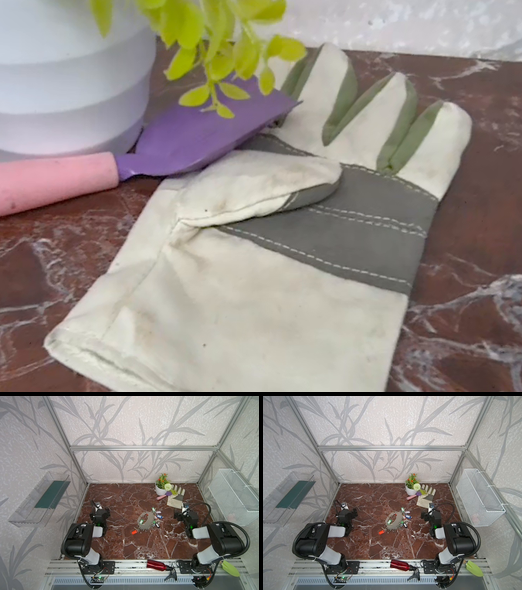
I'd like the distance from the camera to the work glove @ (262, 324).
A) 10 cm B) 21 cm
B) 21 cm
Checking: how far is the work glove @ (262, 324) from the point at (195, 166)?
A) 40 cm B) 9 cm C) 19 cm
B) 9 cm
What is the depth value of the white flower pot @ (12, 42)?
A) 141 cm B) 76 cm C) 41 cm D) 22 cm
D) 22 cm
